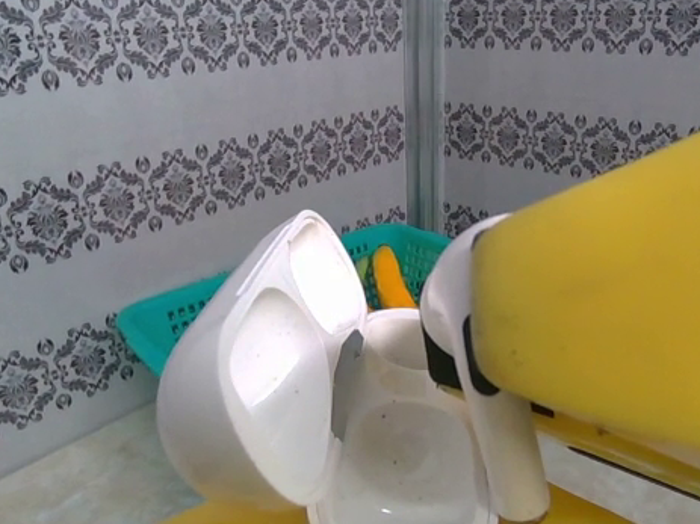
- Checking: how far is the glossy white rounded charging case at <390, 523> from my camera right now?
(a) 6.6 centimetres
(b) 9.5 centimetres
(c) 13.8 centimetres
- a
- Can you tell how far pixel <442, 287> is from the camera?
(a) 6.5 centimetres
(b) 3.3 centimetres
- a
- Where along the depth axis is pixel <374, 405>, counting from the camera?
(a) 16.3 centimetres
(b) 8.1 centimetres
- b
